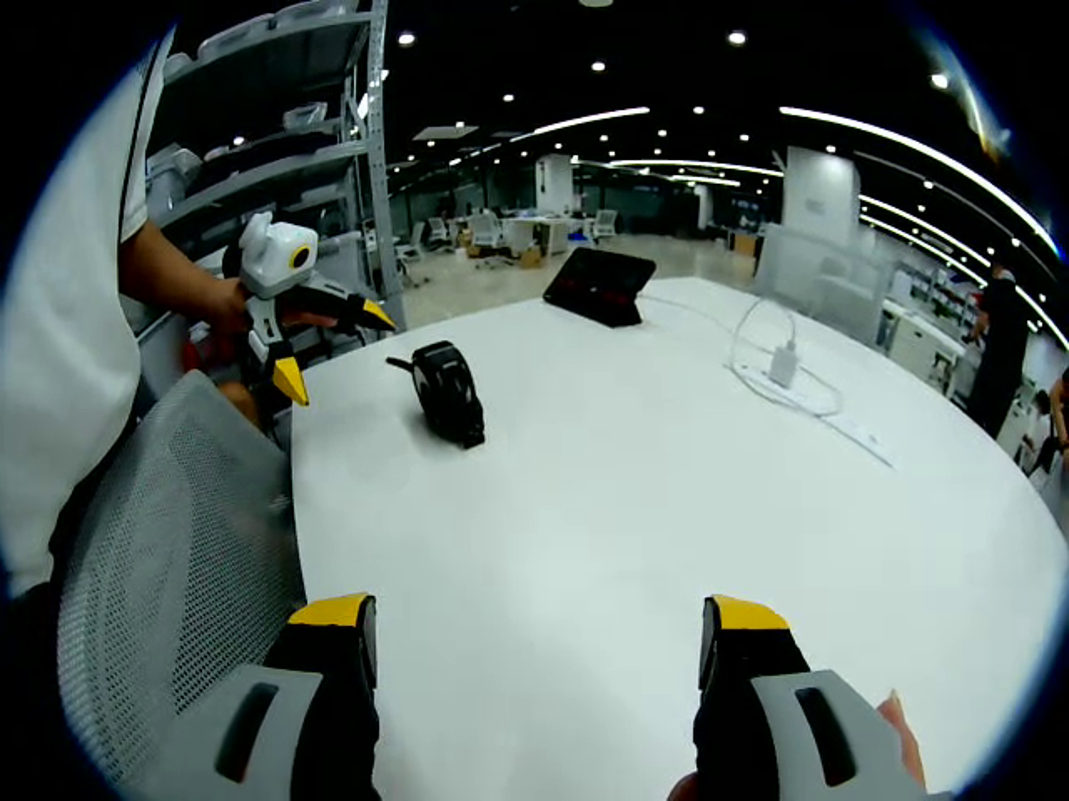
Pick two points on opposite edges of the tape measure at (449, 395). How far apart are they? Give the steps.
Real size ≈ 11.1 cm
Edges: (419, 349), (480, 443)
Size in the image = sqrt((480 - 419)^2 + (443 - 349)^2) = 112 px
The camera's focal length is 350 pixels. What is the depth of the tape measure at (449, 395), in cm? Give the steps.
Distance = focal length * real size / size in the image = 350 * 11.1 / 112 = 34.7 cm
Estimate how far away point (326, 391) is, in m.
0.448
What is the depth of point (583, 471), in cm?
30.4
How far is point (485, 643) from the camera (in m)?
0.183
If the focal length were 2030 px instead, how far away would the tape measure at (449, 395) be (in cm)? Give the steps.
Distance = focal length * real size / size in the image = 2030 * 11.1 / 112 = 201.2 cm
